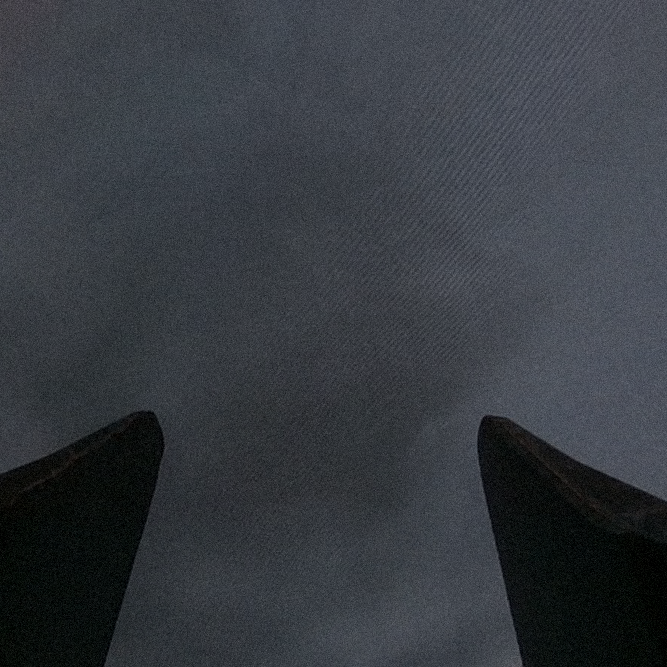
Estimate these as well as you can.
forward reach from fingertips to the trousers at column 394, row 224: 0.046 m.
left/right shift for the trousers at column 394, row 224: Right by 0.020 m.
